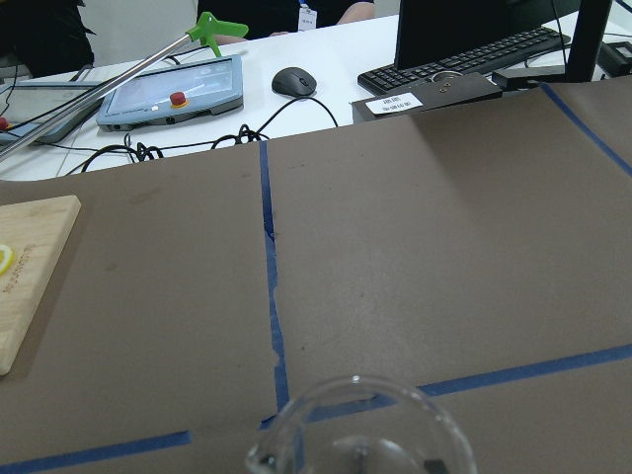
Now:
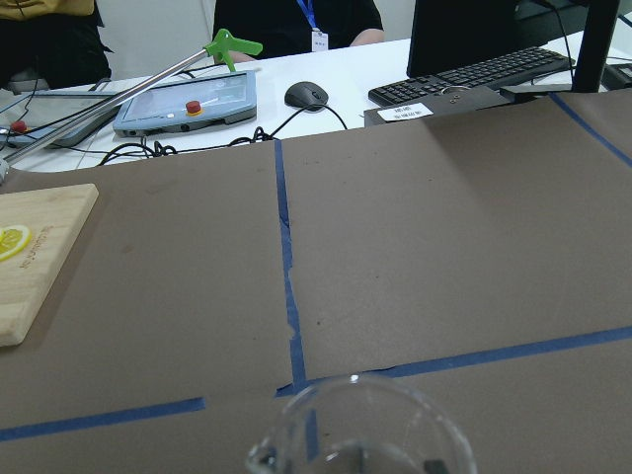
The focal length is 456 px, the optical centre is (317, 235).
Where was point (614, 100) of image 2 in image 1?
[607, 91]
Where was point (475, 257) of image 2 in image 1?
[460, 272]
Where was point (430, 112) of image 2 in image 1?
[419, 103]
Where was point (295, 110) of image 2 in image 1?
[283, 99]
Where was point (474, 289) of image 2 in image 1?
[459, 309]
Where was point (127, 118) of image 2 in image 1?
[111, 112]
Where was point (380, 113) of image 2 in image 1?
[368, 104]
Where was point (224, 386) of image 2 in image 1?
[209, 418]
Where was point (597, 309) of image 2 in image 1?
[581, 329]
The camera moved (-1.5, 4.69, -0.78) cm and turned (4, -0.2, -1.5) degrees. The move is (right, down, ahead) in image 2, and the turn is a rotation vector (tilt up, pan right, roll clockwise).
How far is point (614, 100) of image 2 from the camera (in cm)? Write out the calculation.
Match in image 1: (607, 91)
Lens distortion: small
Without the rotation = (607, 91) rotated by (-4, 0.2, 1.5) degrees = (607, 132)
Disparity in y = 132 - 100 = 32 px
Pixels from centre = 132 - 235 = -103 px
Depth = (focal length * move down - pixels from centre * move ahead) / disparity = (456 * 4.69 - (-103) * (-0.78)) / 32 = (2138.64 - 80.34) / 32 = 2058.3 / 32 = 64.3 cm
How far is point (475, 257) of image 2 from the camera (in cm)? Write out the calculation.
Match in image 1: (460, 272)
Lens distortion: small
Without the rotation = (460, 272) rotated by (-4, 0.2, 1.5) degrees = (462, 308)
Disparity in y = 308 - 257 = 51 px
Pixels from centre = 308 - 235 = 73 px
Depth = (focal length * move down - pixels from centre * move ahead) / disparity = (456 * 4.69 - 73 * (-0.78)) / 51 = (2138.64 - (-56.94)) / 51 = 2195.58 / 51 = 43.1 cm
